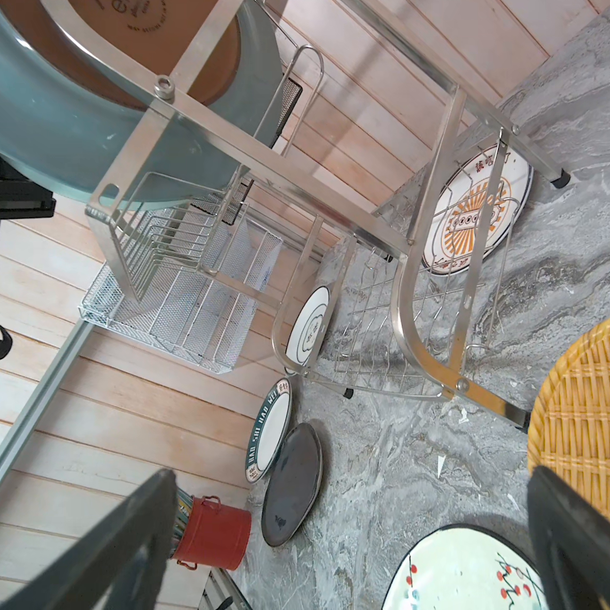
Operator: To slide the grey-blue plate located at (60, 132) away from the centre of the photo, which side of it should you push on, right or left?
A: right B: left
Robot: A: right
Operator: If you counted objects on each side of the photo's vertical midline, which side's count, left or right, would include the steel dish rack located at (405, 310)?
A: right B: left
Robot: A: right
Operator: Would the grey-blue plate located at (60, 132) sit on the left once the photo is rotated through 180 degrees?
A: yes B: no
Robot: B: no
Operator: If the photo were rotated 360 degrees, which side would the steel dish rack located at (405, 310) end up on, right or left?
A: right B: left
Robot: A: right
